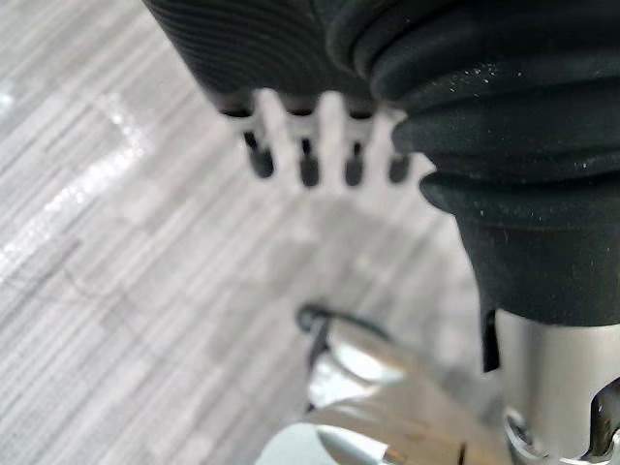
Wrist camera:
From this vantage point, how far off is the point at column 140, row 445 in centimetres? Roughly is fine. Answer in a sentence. The picture puts the point at column 140, row 445 at a depth of 50 cm.
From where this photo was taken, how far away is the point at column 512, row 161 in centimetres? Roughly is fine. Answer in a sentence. The camera depth at the point at column 512, row 161 is 6 cm.
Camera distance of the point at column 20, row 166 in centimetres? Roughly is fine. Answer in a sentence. The range from the camera to the point at column 20, row 166 is 57 cm.
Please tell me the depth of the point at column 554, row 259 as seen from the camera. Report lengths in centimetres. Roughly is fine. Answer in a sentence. The point at column 554, row 259 appears at a camera distance of 7 cm.
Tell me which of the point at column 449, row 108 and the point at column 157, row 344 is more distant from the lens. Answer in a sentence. From the camera's viewpoint, the farther of the point at column 449, row 108 and the point at column 157, row 344 is the point at column 157, row 344.
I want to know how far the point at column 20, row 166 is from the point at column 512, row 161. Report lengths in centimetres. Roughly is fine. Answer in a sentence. The straight-line distance between the point at column 20, row 166 and the point at column 512, row 161 is 83 cm.
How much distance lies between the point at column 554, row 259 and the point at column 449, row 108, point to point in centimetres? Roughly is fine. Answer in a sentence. Going straight from the point at column 554, row 259 to the point at column 449, row 108 covers 4 cm.
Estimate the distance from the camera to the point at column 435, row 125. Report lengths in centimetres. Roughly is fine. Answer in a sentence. The camera sees the point at column 435, row 125 at a depth of 7 cm.
